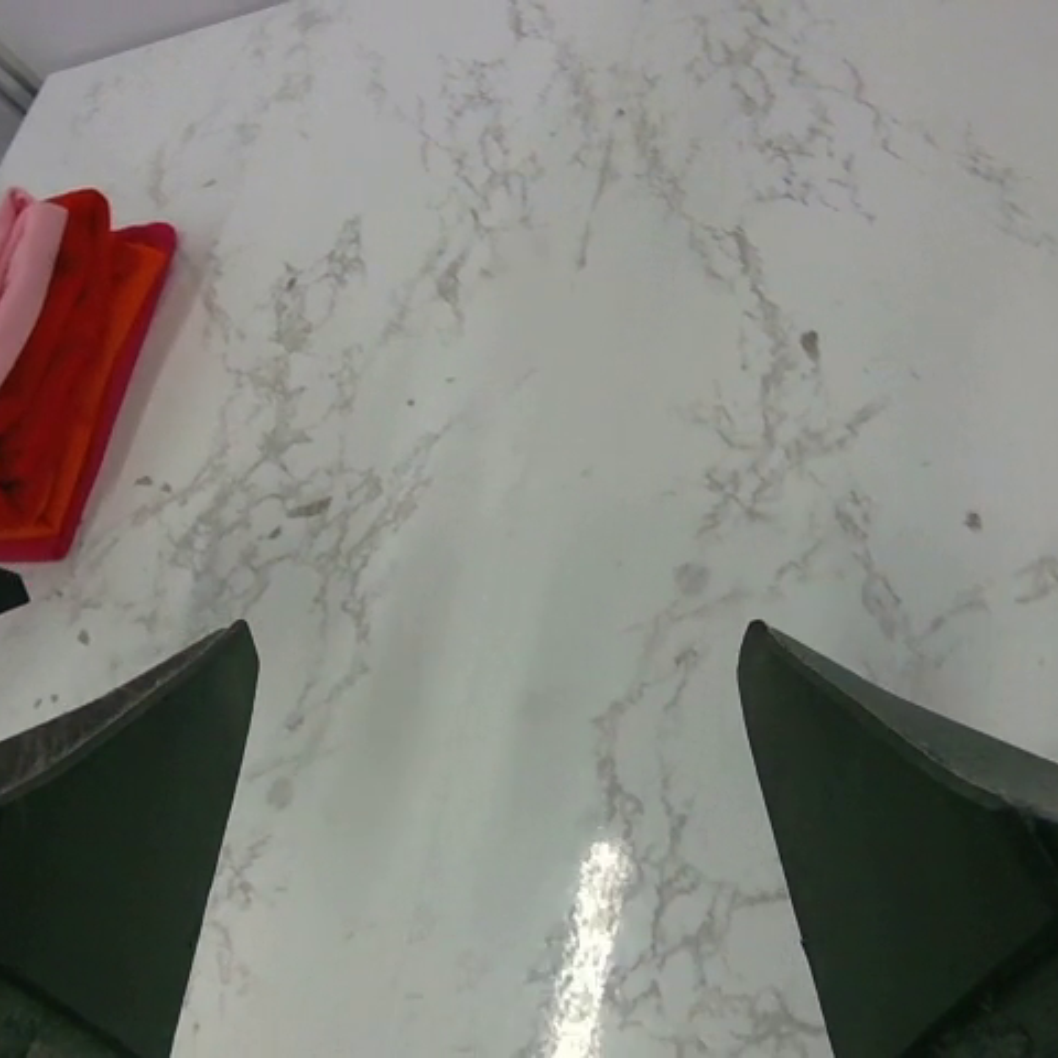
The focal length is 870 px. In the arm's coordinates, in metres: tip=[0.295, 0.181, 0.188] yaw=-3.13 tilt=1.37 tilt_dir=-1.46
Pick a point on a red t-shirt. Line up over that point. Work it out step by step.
Red t-shirt: pixel (80, 362)
Going straight down, the gripper lands at: (718, 810)
Offset right in the image ~ -0.321 m
Offset up in the image ~ 0.263 m
Image right, in the arm's axes = (cos(yaw), sin(yaw)) = (cos(-3.13), sin(-3.13)) = (-1.000, -0.012)
Image up, in the arm's axes = (-sin(yaw), cos(yaw)) = (0.012, -1.000)
Move = offset right * image right + offset up * image up = -0.321 * (-1.000, -0.012) + 0.263 * (0.012, -1.000) = (0.324, -0.259) m
New position = tip + move = (0.295, 0.181) + (0.324, -0.259) = (0.619, -0.078) m
Distance to move = sqrt(0.324**2 + (-0.259)**2) = 0.415 m
Lined up before moving (within 0.02 m)? 0.415 >= 0.02, so no
